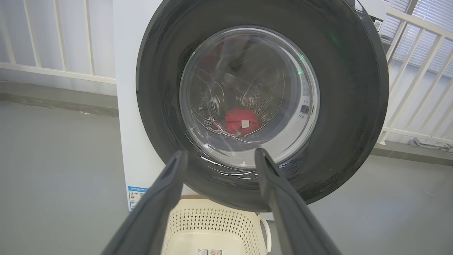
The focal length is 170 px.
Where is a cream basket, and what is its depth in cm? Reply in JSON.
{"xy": [208, 227], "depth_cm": 54.5}
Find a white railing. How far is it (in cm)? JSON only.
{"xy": [46, 72], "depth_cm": 96.0}
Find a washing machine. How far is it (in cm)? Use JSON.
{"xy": [249, 74], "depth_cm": 43.3}
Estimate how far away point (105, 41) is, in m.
0.928
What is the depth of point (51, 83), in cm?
104.7
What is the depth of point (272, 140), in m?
0.468
